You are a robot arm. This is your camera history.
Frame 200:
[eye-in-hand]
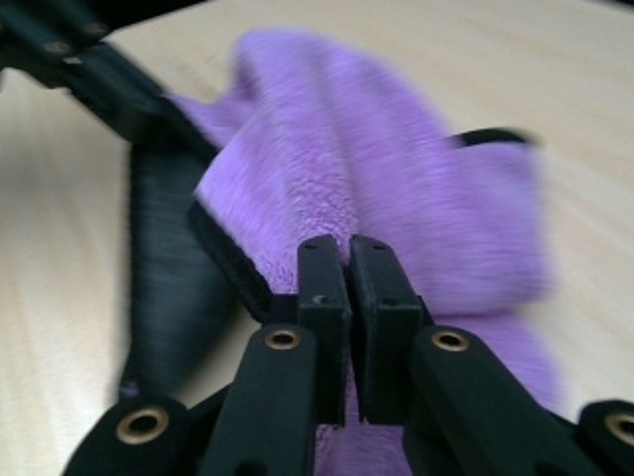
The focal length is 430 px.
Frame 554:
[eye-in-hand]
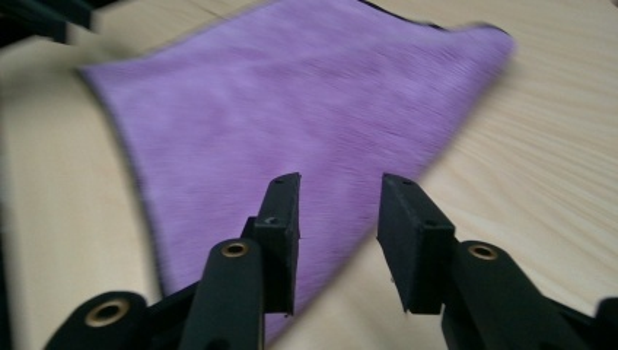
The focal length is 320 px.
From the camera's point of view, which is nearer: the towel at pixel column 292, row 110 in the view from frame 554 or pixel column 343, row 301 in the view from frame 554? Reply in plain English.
Pixel column 343, row 301 in the view from frame 554.
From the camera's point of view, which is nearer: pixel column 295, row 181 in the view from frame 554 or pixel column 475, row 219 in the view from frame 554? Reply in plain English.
Going with pixel column 295, row 181 in the view from frame 554.
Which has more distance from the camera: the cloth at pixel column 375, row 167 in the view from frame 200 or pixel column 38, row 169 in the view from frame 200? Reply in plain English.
That would be pixel column 38, row 169 in the view from frame 200.
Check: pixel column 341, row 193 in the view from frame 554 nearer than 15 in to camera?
Yes
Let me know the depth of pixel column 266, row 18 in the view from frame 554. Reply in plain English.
Close to 13.9 in.
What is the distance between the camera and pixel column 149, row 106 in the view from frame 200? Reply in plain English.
Somewhere near 7.0 in.
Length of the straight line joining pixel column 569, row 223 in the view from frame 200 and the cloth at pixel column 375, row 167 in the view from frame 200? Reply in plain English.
Around 4.5 in.
